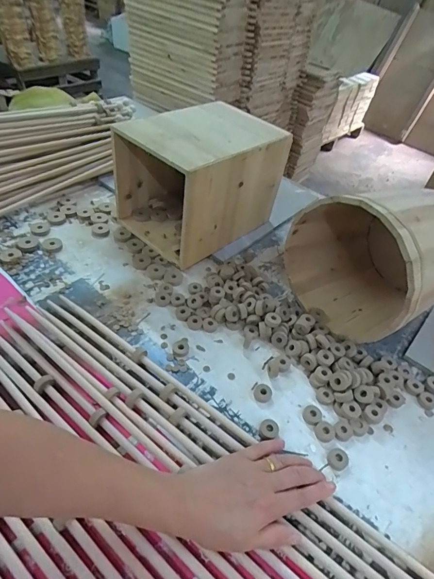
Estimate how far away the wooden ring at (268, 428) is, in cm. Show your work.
Edges: (268, 419), (268, 440)
True size: about 2.8 cm
Apparent size = 440 - 419 = 21 px
Focal length: about 360 px
Depth = focal length * true size / apparent size = 360 * 2.8 / 21 = 48.0 cm
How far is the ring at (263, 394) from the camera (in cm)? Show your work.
Edges: (262, 383), (262, 403)
True size: about 2.9 cm
Apparent size = 403 - 383 = 20 px
Depth = focal length * true size / apparent size = 360 * 2.9 / 20 = 52.2 cm
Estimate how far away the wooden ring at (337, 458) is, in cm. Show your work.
Edges: (337, 447), (337, 471)
True size: about 3.0 cm
Apparent size = 471 - 447 = 24 px
Depth = focal length * true size / apparent size = 360 * 3.0 / 24 = 45.0 cm
